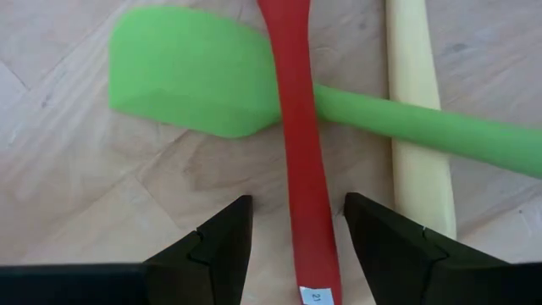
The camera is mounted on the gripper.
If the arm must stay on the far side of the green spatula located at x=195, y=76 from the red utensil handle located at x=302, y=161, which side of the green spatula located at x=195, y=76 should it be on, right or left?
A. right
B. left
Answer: B
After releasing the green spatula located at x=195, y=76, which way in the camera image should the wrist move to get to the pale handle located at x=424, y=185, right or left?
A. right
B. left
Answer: A
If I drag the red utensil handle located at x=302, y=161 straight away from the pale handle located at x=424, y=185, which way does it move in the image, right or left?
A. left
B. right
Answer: A
